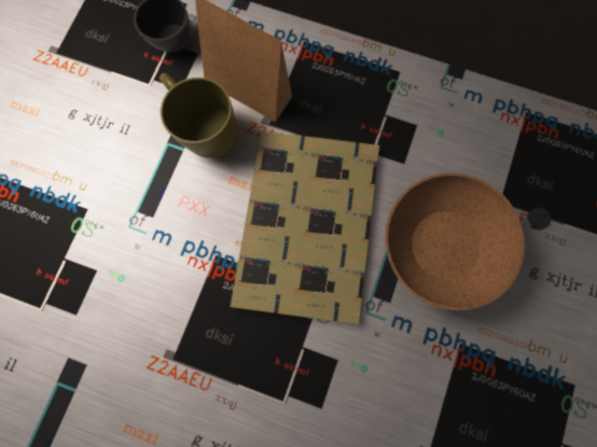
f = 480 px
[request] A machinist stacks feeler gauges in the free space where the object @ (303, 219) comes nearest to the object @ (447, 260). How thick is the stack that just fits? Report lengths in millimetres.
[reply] 30
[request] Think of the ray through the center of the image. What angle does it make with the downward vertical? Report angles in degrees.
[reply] 12
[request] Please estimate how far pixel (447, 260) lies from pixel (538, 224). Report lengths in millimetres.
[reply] 109
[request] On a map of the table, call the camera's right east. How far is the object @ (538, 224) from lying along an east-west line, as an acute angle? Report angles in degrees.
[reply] 22
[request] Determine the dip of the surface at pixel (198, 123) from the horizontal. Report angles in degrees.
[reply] 0
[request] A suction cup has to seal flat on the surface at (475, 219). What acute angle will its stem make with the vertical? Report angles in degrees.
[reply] 41
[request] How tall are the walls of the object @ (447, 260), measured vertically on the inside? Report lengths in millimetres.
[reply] 37
